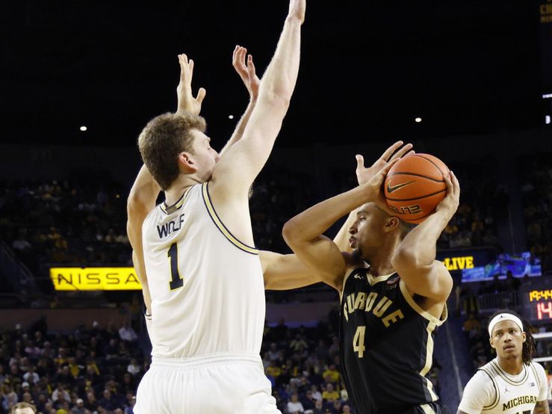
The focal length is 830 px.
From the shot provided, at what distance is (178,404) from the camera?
3.31 metres

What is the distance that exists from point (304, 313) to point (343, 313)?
69.4 feet

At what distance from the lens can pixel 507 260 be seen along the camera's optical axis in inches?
998

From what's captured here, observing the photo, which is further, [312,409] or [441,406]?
[312,409]

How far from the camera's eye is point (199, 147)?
3.64m

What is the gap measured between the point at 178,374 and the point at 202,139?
1023 mm

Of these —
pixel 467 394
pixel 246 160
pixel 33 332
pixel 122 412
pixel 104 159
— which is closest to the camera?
pixel 246 160

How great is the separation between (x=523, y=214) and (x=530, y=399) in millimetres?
20699

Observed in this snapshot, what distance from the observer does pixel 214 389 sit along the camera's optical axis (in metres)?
3.28

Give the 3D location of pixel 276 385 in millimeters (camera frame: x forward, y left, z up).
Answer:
(20984, 0, -4540)

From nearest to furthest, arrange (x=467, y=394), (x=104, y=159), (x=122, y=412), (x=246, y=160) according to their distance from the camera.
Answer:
(x=246, y=160), (x=467, y=394), (x=122, y=412), (x=104, y=159)

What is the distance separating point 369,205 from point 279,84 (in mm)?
959

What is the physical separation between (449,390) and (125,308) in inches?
379

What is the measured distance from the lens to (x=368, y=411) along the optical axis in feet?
13.4

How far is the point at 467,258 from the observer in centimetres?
2579

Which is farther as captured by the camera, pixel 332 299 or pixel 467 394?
pixel 332 299

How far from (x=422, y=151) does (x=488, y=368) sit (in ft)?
72.5

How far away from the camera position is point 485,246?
26.1 metres

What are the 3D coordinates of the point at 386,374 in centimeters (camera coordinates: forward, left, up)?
(399, -53, -81)

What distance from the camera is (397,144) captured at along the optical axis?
4548mm

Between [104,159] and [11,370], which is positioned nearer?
[11,370]

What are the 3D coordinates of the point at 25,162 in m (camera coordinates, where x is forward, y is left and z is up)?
(26.69, 8.08, 1.44)

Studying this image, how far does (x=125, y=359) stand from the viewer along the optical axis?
71.1 feet
